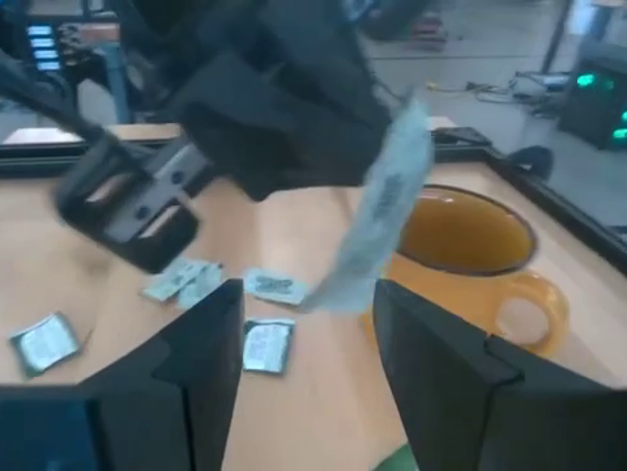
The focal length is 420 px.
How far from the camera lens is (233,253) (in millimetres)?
414

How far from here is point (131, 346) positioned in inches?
12.09

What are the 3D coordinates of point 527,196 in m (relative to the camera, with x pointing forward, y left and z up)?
(0.551, -0.263, 0.048)

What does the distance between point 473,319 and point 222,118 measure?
223 millimetres

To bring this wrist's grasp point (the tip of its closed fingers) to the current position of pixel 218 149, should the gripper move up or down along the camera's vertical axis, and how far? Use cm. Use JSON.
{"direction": "up", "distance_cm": 5.1}

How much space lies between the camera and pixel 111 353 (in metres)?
0.300

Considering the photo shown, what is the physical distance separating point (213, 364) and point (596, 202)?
3.013 metres

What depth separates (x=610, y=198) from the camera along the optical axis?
2631 millimetres

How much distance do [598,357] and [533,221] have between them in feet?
0.660

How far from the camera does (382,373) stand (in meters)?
0.308

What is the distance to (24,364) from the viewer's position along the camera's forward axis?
28.2 centimetres

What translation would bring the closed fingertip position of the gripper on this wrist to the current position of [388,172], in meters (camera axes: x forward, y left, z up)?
(0.008, -0.020, 0.036)

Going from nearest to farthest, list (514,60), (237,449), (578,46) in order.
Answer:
(237,449) → (578,46) → (514,60)

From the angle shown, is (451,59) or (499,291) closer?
(499,291)

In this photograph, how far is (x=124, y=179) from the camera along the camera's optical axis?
15.5 cm

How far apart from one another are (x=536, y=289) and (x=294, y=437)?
17.9cm

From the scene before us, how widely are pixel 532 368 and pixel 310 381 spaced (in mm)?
247

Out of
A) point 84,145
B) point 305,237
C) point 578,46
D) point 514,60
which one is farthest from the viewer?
point 514,60

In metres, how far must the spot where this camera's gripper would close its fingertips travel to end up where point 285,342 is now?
0.222

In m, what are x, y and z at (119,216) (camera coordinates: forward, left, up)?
(0.158, 0.076, 0.007)

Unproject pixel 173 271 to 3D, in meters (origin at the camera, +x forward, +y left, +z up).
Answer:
(0.379, 0.129, -0.033)

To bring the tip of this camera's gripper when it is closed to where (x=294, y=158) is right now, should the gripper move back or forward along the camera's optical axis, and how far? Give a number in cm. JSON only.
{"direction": "forward", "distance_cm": 4.8}

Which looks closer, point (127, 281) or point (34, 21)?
point (127, 281)

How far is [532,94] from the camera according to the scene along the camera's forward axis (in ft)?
13.810

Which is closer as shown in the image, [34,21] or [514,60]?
[34,21]

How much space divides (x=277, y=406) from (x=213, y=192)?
0.303 m

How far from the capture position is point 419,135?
0.387 ft
